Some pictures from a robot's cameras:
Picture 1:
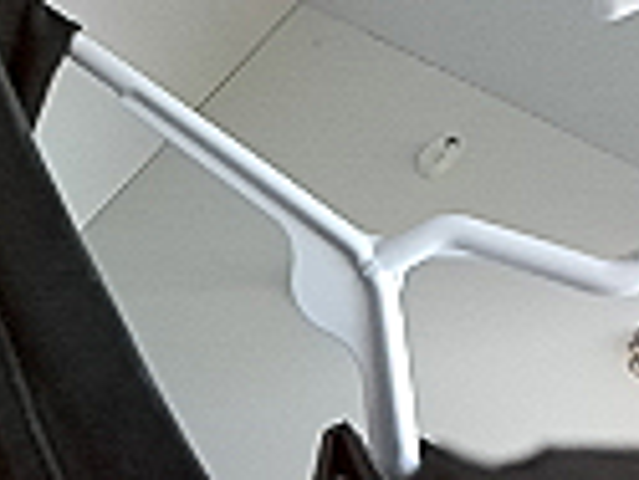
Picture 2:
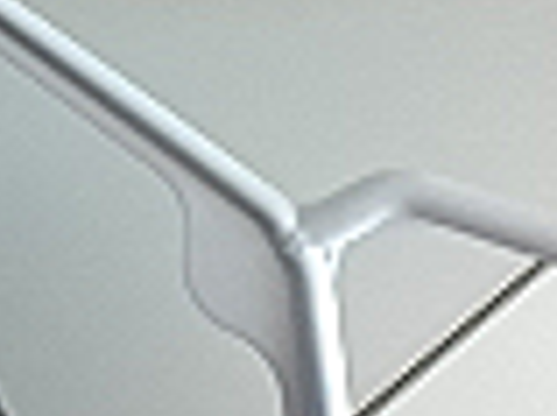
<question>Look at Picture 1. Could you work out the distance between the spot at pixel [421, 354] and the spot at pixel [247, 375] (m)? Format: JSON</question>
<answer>{"result_m": 0.138}</answer>
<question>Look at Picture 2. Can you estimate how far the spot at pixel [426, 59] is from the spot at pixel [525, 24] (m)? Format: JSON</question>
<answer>{"result_m": 0.056}</answer>
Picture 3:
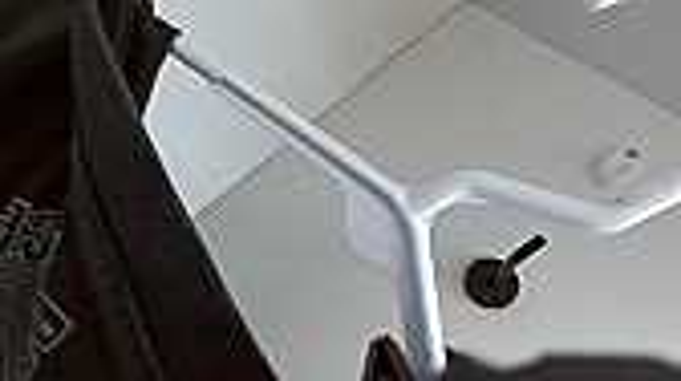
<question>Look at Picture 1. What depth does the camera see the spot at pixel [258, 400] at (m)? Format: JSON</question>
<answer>{"result_m": 0.361}</answer>
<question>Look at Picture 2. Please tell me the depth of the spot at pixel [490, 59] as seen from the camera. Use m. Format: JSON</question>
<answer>{"result_m": 0.356}</answer>
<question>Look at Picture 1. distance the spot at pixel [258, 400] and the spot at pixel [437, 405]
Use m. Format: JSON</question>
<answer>{"result_m": 0.138}</answer>
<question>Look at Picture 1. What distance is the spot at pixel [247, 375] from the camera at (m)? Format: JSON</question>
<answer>{"result_m": 0.365}</answer>
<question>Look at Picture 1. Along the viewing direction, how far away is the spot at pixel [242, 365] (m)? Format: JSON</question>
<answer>{"result_m": 0.369}</answer>
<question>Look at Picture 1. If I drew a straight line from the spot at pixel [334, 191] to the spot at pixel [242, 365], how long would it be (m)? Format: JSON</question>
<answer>{"result_m": 0.168}</answer>
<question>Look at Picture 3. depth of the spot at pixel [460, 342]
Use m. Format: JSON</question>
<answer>{"result_m": 0.279}</answer>
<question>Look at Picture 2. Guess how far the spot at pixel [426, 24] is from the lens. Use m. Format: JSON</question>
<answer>{"result_m": 0.350}</answer>
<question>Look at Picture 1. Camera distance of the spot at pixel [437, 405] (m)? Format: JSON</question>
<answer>{"result_m": 0.354}</answer>
